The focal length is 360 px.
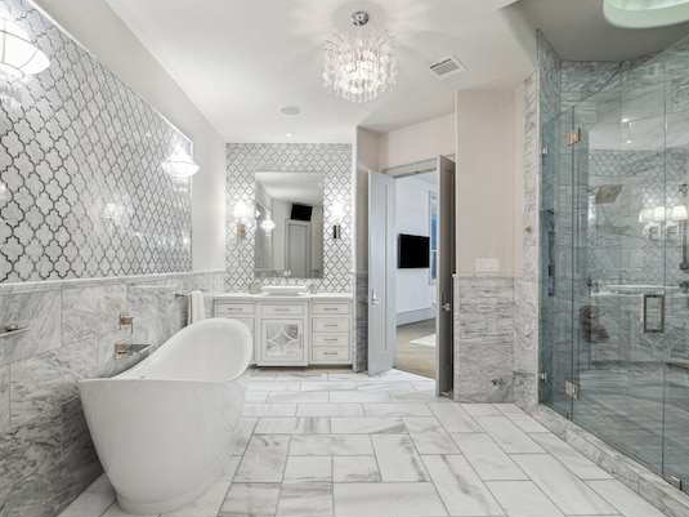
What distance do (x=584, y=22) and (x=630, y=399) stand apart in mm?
2732

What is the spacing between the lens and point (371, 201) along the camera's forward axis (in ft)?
13.5

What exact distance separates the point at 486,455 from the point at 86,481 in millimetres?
2435

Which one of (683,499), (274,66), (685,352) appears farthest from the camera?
(274,66)

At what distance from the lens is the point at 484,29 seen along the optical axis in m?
2.54

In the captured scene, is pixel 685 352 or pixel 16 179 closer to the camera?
pixel 16 179

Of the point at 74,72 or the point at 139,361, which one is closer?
the point at 74,72

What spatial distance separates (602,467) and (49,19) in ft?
12.9

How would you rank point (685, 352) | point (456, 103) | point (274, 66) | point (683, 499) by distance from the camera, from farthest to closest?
point (456, 103)
point (274, 66)
point (685, 352)
point (683, 499)

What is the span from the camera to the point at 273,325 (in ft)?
13.7

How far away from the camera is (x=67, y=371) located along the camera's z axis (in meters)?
1.77

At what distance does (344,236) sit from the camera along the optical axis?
4784 millimetres

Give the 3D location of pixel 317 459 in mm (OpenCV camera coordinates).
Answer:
(-180, 1308, 2309)

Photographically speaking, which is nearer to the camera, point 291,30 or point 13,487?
point 13,487

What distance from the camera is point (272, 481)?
6.73 ft

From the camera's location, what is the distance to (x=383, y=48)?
265 cm

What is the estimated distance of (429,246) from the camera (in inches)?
311

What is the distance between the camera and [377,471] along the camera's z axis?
2.20 m

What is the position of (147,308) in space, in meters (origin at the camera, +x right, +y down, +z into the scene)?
(-1.46, 0.37, 2.58)

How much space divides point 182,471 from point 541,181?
3.26 metres

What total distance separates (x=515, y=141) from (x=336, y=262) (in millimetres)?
2443

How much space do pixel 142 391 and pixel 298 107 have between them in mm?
3028

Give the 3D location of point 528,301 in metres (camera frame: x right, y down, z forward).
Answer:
(1.58, 0.37, 3.17)
